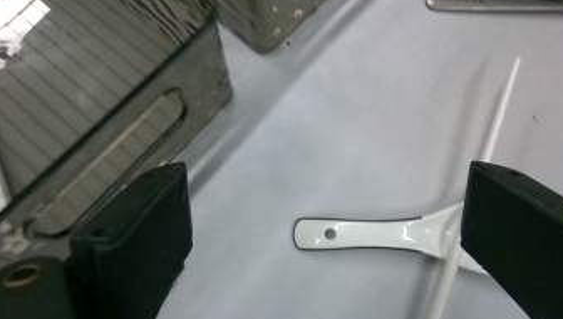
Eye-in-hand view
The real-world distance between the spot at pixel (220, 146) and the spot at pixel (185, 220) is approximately 4.9 inches.
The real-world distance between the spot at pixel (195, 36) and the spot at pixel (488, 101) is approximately 7.2 inches.
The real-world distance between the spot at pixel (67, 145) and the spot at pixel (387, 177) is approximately 7.3 inches.
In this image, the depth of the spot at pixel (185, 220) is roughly 3.7 inches.
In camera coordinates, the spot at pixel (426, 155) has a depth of 8.4 inches.
